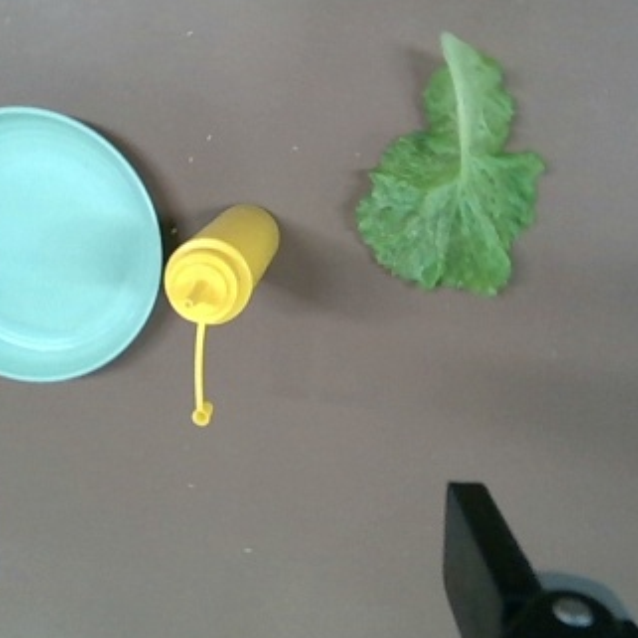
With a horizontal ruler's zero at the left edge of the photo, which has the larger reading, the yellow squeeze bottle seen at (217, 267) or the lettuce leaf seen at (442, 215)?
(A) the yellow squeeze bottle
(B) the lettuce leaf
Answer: B
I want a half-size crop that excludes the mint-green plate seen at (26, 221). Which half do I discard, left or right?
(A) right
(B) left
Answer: B
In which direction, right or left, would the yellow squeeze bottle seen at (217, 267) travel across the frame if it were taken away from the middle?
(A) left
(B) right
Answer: A
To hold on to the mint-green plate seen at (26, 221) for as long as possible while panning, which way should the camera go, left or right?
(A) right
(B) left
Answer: B
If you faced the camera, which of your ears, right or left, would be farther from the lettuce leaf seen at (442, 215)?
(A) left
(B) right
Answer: B
